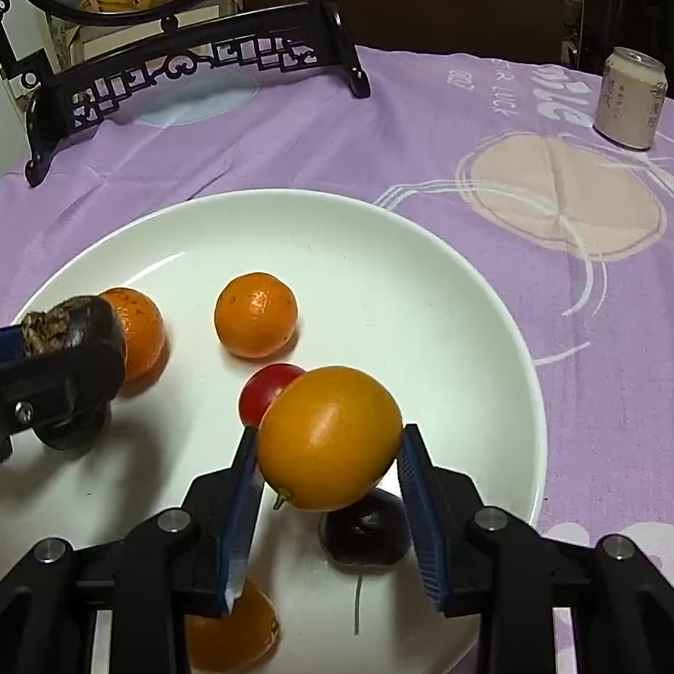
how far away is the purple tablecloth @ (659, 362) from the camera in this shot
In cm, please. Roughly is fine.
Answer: about 18 centimeters
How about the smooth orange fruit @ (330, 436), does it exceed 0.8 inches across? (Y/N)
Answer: Y
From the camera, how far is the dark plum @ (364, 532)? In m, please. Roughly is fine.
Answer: about 0.12 meters
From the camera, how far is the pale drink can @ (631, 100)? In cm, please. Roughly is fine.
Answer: about 28 centimeters
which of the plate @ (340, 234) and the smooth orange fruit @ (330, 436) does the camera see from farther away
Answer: the plate
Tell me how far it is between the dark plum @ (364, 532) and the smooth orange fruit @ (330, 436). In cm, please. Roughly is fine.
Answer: about 5 centimeters
